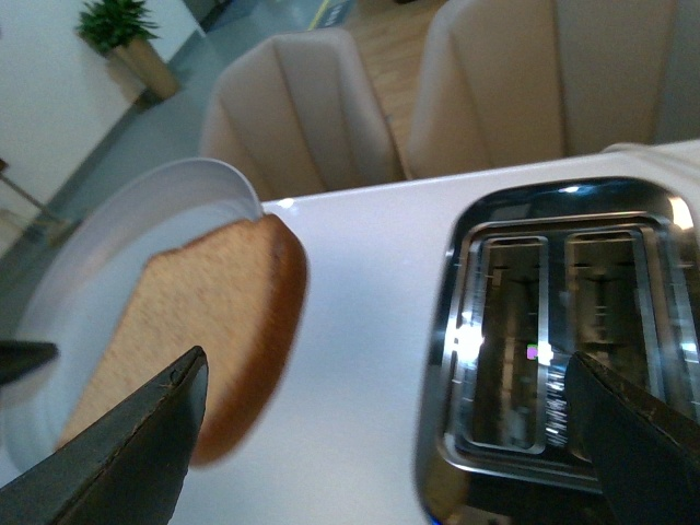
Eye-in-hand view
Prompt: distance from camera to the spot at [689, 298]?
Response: About 232mm.

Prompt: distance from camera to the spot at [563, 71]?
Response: About 628mm.

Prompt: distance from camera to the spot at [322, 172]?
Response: About 922mm.

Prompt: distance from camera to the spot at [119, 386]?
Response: About 227mm.

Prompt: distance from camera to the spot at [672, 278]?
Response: About 245mm.

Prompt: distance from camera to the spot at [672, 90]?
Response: About 595mm.

